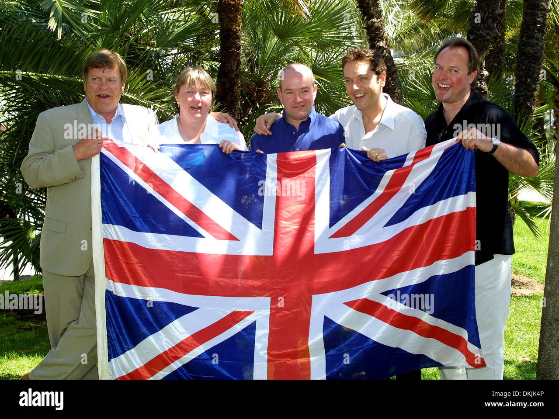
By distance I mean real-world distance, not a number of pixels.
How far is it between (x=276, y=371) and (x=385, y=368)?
2.33 ft

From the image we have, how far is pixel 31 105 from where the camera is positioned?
5228 millimetres

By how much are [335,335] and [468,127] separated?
63.9 inches

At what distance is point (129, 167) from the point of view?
3.49 meters

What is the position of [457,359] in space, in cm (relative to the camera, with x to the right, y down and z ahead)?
(115, 97, 335)

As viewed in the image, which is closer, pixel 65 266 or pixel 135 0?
pixel 65 266

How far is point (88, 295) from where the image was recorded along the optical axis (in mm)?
3571

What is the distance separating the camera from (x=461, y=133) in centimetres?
331

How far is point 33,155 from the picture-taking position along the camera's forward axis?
3497mm

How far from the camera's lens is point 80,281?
11.7 ft

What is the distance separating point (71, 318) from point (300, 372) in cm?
162

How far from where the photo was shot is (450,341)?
11.0 ft

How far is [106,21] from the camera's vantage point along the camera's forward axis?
209 inches

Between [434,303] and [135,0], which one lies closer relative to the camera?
[434,303]

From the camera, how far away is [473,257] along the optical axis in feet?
10.8

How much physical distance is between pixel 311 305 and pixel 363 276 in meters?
0.39

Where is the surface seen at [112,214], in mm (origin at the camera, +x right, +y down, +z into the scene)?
(-1111, 35, 3440)

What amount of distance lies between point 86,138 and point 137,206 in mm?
546

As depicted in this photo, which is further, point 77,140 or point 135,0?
point 135,0

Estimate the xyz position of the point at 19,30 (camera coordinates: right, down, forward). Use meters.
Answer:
(-2.38, -1.64, 4.73)
